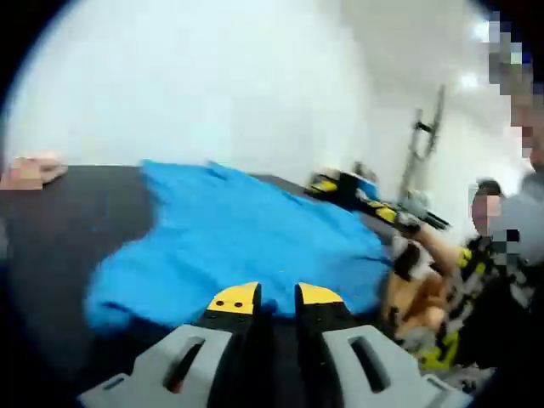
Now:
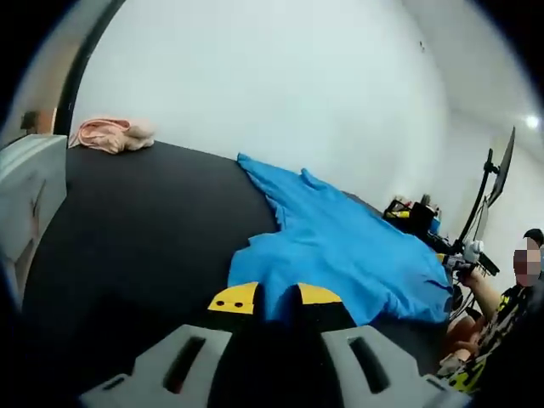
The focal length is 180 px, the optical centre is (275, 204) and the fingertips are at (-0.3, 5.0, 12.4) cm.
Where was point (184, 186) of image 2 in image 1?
[83, 208]
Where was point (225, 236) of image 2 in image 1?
[107, 247]
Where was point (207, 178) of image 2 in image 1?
[104, 193]
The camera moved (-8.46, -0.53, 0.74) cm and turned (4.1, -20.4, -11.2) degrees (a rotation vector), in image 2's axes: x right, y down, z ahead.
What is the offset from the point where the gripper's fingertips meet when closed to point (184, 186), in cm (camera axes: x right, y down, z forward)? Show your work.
Match in image 1: (83, 208)
Lens distortion: too large to triangulate
Depth by eye ≈ 24.1 cm
Right of the camera ≈ -13.6 cm
Down from the camera ≈ -2.6 cm
Offset = (right, down, depth) - fingertips = (-13.6, -2.6, 24.1) - (-0.3, 5.0, 12.4) = (-13.3, -7.6, 11.7) cm
Between the fingers? no
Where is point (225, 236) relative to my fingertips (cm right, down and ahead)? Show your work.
Match in image 1: (107, 247)
Lens distortion: too large to triangulate
Depth by eye ≈ 17.5 cm
Right of the camera ≈ -5.1 cm
Down from the camera ≈ 3.3 cm
Offset = (right, down, depth) - fingertips = (-5.1, 3.3, 17.5) - (-0.3, 5.0, 12.4) = (-4.8, -1.7, 5.1) cm
Between the fingers? no
